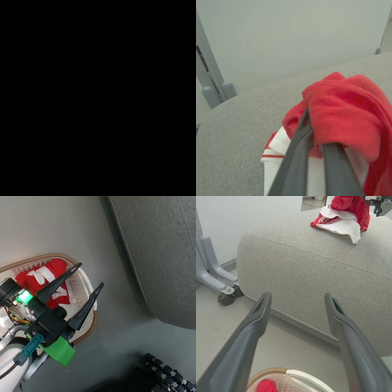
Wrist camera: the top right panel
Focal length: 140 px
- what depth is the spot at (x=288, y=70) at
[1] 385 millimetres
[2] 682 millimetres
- [2]
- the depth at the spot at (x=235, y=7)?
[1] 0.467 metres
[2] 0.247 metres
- [1]
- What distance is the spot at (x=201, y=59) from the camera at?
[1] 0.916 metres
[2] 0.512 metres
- [2]
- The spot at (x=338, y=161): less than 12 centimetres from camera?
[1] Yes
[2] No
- [1]
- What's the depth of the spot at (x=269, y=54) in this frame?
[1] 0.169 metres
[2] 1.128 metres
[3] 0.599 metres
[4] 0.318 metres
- [3]
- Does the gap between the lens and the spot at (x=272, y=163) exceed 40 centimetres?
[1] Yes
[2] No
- [2]
